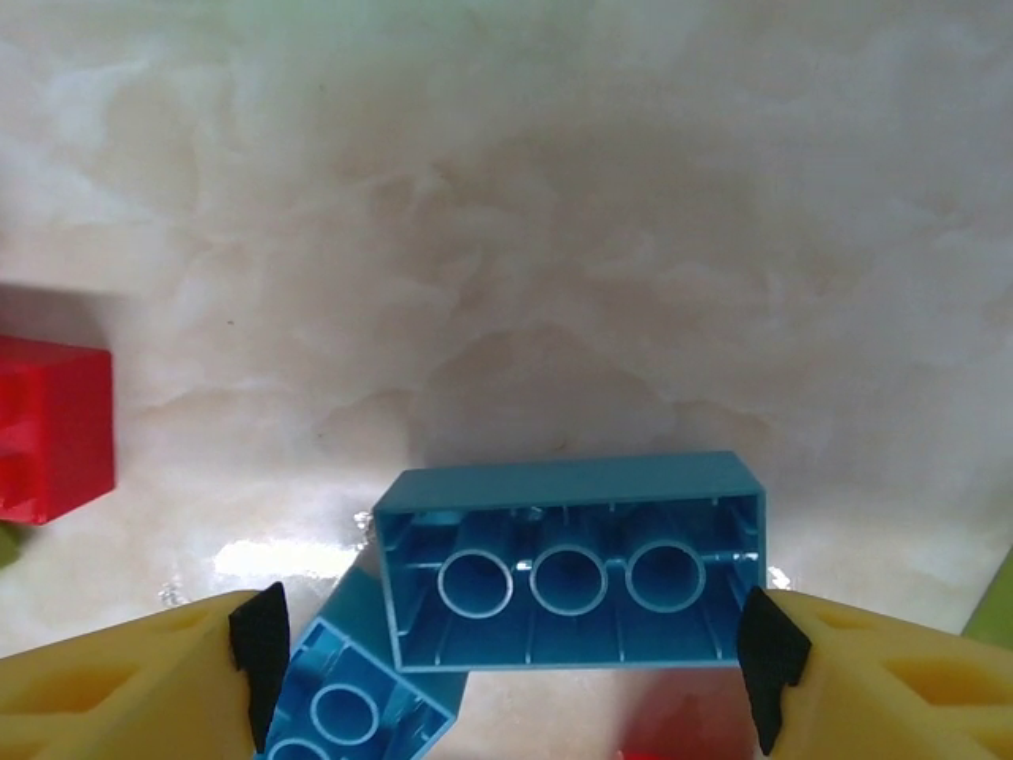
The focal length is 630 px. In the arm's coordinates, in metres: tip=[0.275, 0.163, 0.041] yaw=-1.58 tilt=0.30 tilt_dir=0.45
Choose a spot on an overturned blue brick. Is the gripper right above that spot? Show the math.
Overturned blue brick: pixel (570, 554)
Where the gripper would land: (517, 595)
Error right in the image ~ 0.009 m
Error up in the image ~ 0.004 m
Image right, in the arm's axes = (cos(yaw), sin(yaw)) = (cos(-1.58), sin(-1.58)) = (-0.009, -1.000)
Image up, in the arm's axes = (-sin(yaw), cos(yaw)) = (1.000, -0.009)
Move = error right * image right + error up * image up = 0.009 * (-0.009, -1.000) + 0.004 * (1.000, -0.009) = (0.004, -0.009) m
New position = tip + move = (0.275, 0.163) + (0.004, -0.009) = (0.279, 0.154) m
Length of the move = sqrt(0.004**2 + (-0.009)**2) = 0.010 m
Lined up (within 0.02 m)? 0.010 < 0.02, so yes
